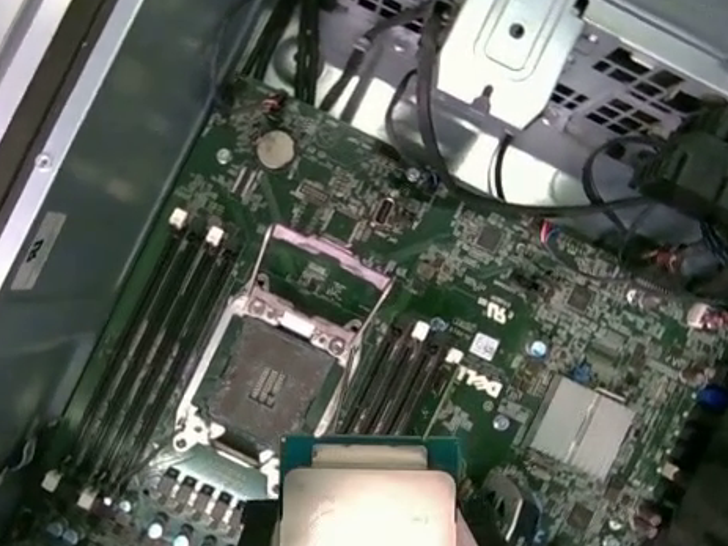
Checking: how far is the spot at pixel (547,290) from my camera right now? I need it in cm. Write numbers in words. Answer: Thirty-four centimetres
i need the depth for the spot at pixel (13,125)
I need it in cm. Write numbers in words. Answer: Seventeen centimetres
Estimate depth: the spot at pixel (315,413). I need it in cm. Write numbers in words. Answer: Thirty-three centimetres
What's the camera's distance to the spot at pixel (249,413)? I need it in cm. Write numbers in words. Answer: Thirty-two centimetres
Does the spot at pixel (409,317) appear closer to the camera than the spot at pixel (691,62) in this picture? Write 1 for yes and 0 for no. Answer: 0
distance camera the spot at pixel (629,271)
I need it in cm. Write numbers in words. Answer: Thirty-four centimetres
